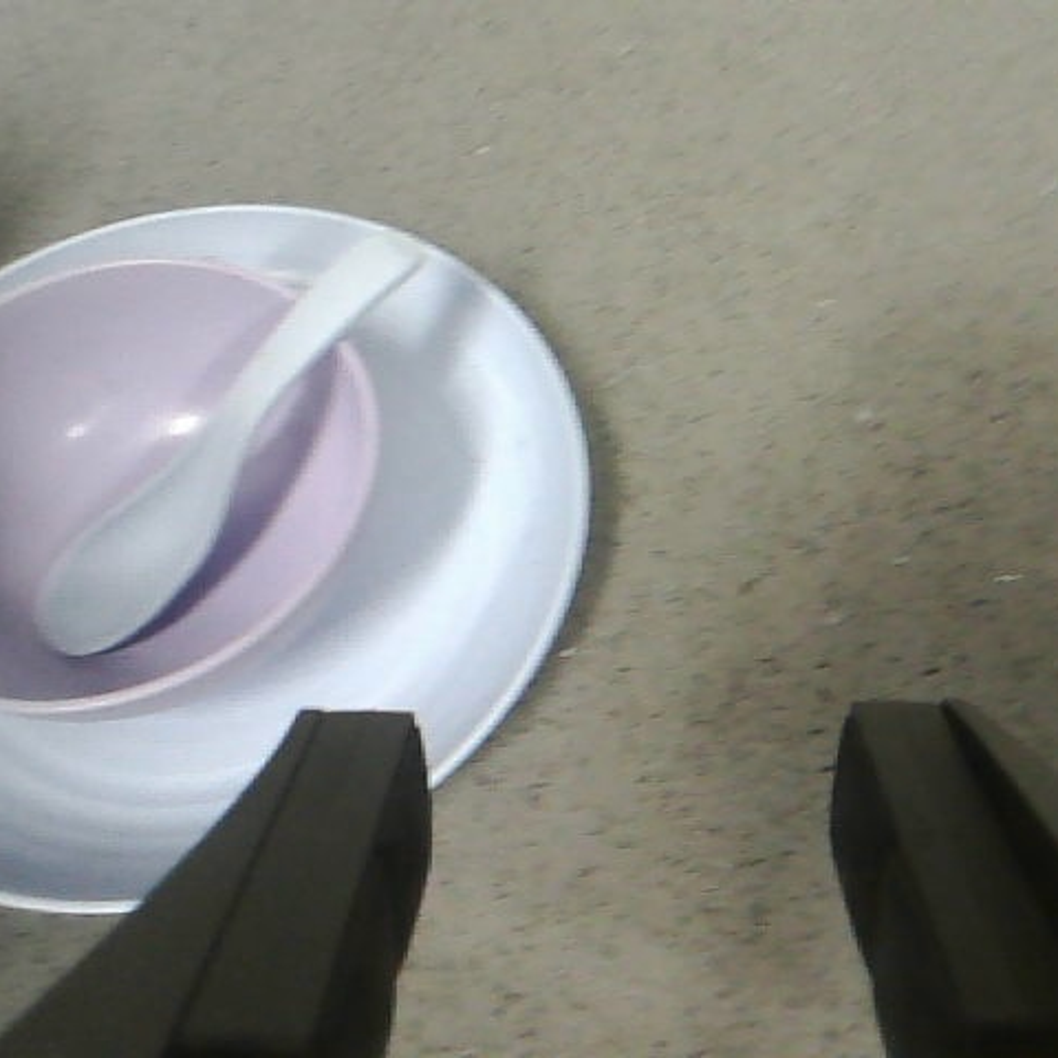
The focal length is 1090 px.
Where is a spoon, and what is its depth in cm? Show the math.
Position in the image: (128, 563)
Endpoints: (50, 645), (418, 253)
Size in the image = sqrt((418 - 50)^2 + (645 - 253)^2) = 538 px
True size: about 15.1 cm
Distance = focal length * true size / size in the image = 1090 * 15.1 / 538 = 30.6 cm
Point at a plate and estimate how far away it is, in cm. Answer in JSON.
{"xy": [437, 616], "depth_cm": 32.6}
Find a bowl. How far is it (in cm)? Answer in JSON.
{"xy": [73, 380], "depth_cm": 33.1}
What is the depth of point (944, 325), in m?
0.399
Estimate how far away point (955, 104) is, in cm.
46.0
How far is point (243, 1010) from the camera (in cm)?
7.4
